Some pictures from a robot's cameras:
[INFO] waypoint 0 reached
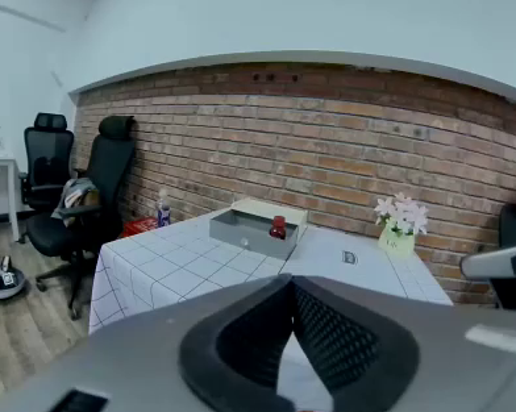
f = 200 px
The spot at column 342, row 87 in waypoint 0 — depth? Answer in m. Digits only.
0.670
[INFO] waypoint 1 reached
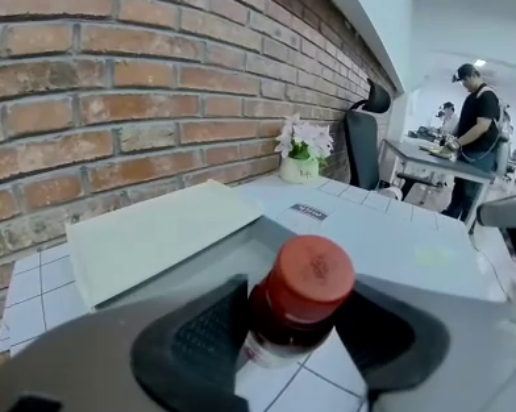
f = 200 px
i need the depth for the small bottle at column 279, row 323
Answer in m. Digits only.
0.081
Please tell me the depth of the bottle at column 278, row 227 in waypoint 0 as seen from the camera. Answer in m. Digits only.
0.517
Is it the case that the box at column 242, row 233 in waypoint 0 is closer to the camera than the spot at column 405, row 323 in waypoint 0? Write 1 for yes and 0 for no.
0
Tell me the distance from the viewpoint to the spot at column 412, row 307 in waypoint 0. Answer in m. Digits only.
0.061
